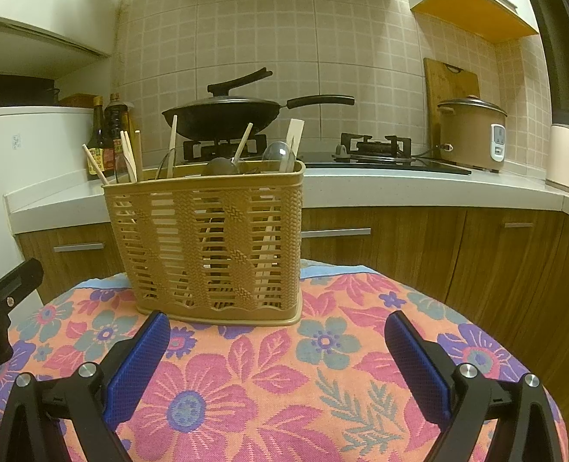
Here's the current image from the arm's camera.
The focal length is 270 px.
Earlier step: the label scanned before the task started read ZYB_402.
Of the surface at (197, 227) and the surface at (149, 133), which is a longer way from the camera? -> the surface at (149, 133)
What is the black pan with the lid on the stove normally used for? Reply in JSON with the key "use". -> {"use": "cooking food"}
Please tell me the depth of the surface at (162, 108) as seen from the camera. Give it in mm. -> 846 mm
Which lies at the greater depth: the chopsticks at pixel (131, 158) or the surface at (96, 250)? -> the surface at (96, 250)
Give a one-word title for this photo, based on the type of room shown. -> Kitchen
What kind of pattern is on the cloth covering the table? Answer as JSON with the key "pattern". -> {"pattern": "floral"}
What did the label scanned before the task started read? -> ZYB_402
